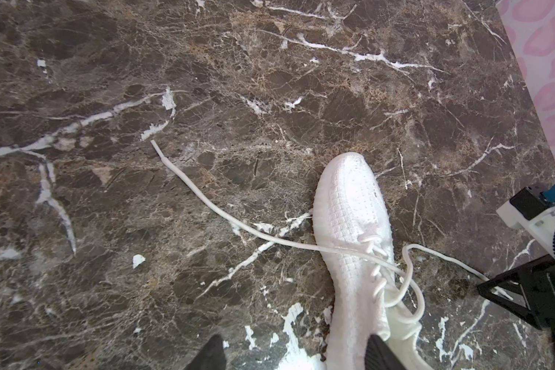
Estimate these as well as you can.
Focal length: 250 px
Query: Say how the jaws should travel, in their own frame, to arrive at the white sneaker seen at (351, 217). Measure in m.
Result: Right by 0.059 meters / down by 0.030 meters / forward by 0.152 meters
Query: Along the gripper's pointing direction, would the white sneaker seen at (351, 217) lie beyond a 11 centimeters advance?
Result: Yep
